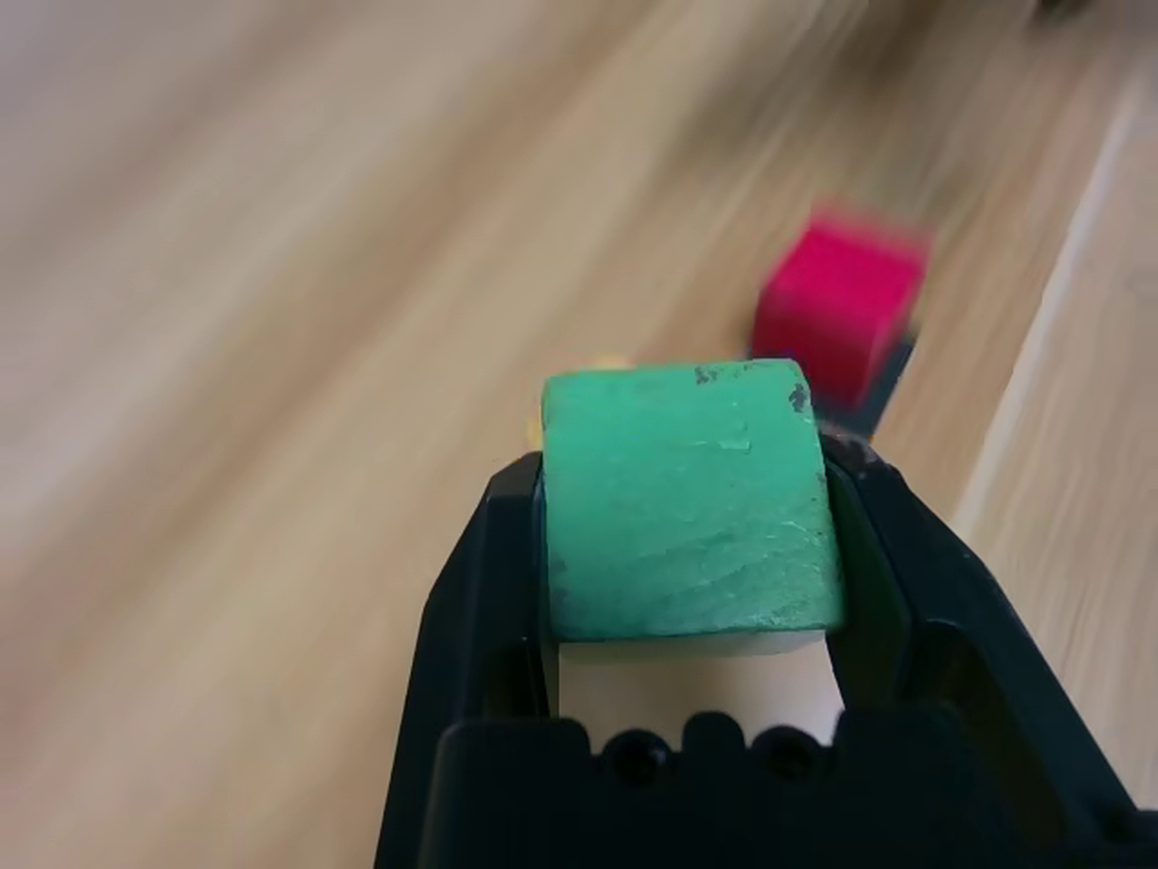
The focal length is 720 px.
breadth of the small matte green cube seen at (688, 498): 42 millimeters
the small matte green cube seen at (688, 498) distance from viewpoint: 109 millimeters
